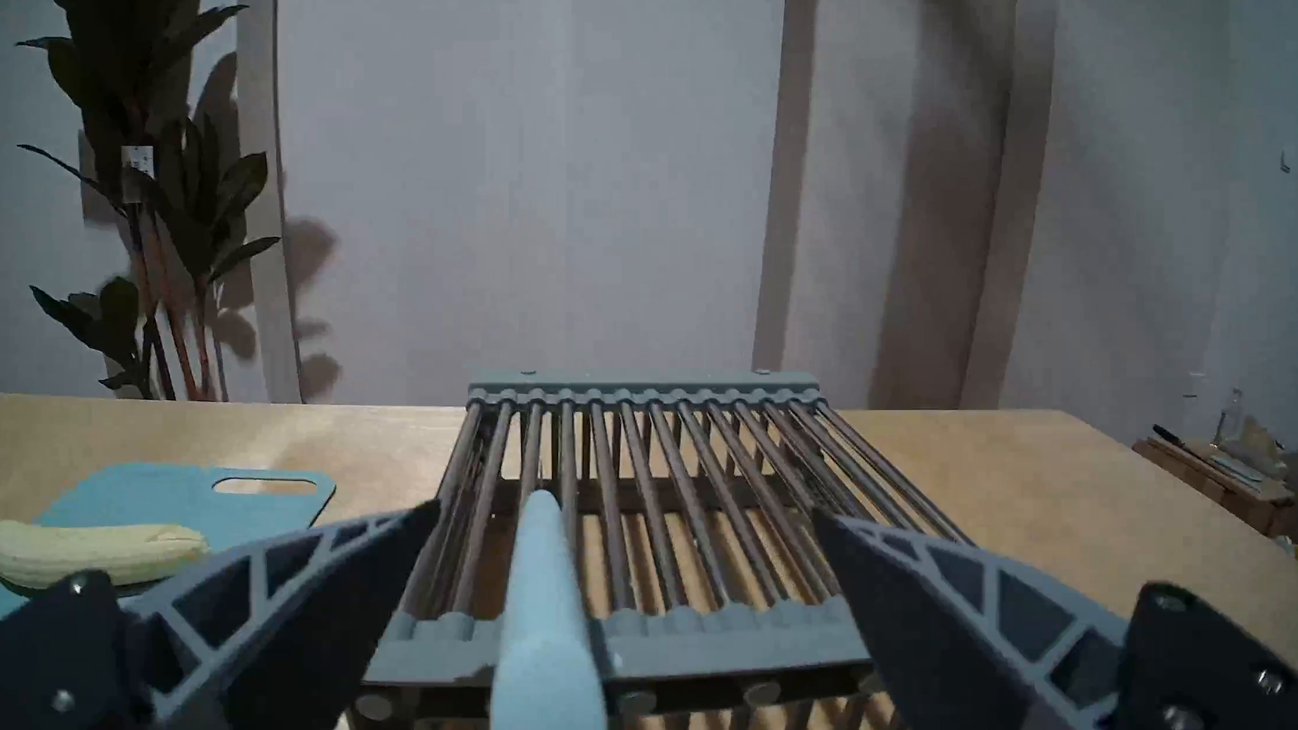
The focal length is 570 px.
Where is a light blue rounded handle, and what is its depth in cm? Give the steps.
Location: (546, 669)
Edges: (496, 664), (596, 664)
Apparent span = 596 - 496 = 100 px
Actual span: about 1.7 cm
Distance = focal length * actual span / apparent span = 570 * 1.7 / 100 = 9.7 cm
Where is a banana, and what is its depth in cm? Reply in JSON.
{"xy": [96, 551], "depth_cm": 24.4}
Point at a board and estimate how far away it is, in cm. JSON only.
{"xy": [141, 501], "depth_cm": 33.0}
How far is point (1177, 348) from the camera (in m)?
1.606
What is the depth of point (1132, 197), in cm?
145.3
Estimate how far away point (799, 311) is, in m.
1.690
